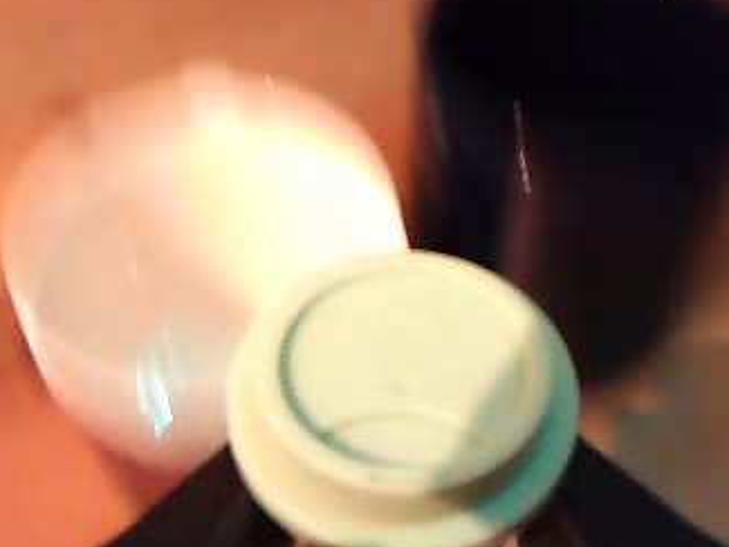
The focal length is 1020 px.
From where the camera sits, does the surface at (270, 187) lie nearer than the surface at (337, 427)? True or false? False
From where the camera sits, does the surface at (443, 442) lie nearer than the surface at (700, 447)? True or false? True
From where the camera sits, does the surface at (420, 292) lie nearer than the surface at (277, 97)? True or false? True
What's the distance from my viewpoint to the surface at (723, 404)? I need it in cm. 28.5
